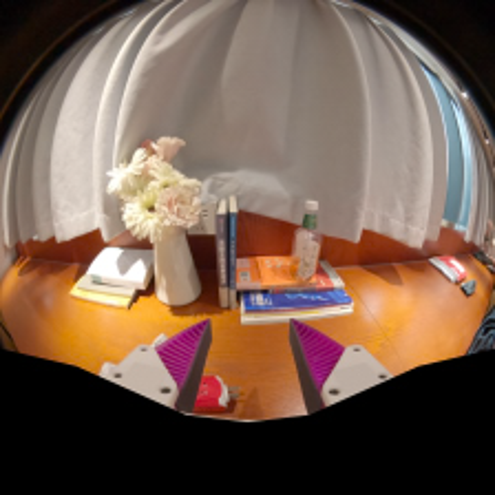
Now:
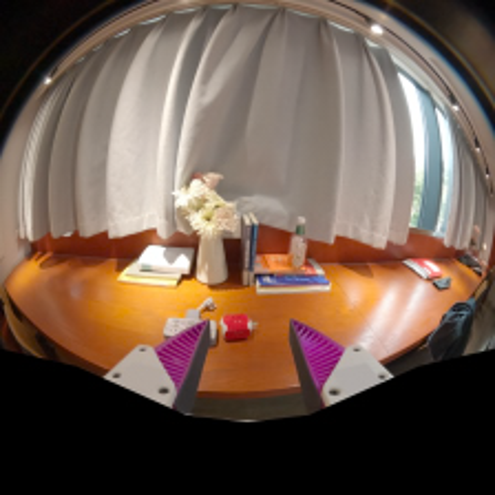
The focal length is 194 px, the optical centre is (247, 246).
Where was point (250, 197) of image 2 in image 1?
[232, 174]
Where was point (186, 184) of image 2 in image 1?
[128, 158]
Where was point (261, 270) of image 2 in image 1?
[249, 285]
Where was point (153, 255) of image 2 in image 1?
[105, 262]
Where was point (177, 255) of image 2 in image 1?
[133, 262]
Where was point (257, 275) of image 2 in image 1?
[242, 292]
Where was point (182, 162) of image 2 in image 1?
[121, 127]
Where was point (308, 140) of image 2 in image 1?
[314, 91]
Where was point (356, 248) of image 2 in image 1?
[382, 245]
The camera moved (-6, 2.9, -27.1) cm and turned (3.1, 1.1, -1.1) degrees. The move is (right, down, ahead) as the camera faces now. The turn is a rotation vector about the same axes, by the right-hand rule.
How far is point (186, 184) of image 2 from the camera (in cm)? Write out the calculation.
Match in image 1: (128, 158)
Lens distortion: too large to triangulate
Depth by eye ≈ 60.9 cm
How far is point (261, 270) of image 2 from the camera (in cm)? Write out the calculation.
Match in image 1: (249, 285)
Lens distortion: small
Corrected for the turn = (249, 285) rotated by (-3.1, -1.1, 1.1) degrees = (244, 296)
Shift in y = 296 - 270 = 26 px
Pixels from centre = 296 - 246 = 50 px
Depth = (focal length · move down - pixels from centre · move ahead) / shift = (194 · 2.9 - 50 · (-27.1)) / 26 = (562.6 - (-1355)) / 26 = 1917.6 / 26 = 73.8 cm
